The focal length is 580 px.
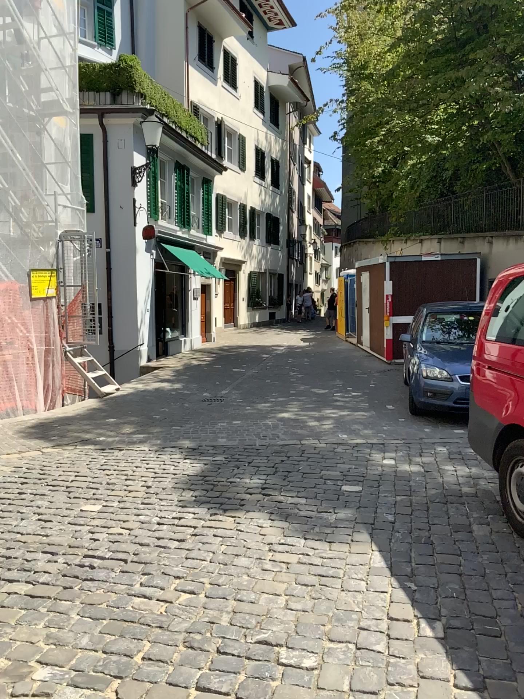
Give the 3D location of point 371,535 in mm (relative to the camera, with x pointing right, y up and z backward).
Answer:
(719, -1249, -3883)

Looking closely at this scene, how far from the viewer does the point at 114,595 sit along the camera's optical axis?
3014 millimetres

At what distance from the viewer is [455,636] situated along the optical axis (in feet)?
8.79

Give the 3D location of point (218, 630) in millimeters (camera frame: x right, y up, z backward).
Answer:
(-209, -1320, -2719)

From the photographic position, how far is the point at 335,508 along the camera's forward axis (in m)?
4.38

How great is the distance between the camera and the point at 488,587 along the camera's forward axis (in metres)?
3.15

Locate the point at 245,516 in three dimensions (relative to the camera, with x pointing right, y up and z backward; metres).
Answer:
(-0.13, -1.21, -4.20)

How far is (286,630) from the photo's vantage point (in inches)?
108

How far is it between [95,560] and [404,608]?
69.7 inches

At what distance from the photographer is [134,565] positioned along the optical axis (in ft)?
11.1

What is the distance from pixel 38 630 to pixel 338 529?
2.03 m

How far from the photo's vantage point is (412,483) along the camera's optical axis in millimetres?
4852

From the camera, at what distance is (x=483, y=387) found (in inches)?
175

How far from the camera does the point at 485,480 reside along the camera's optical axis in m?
4.90

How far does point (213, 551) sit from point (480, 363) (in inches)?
97.9
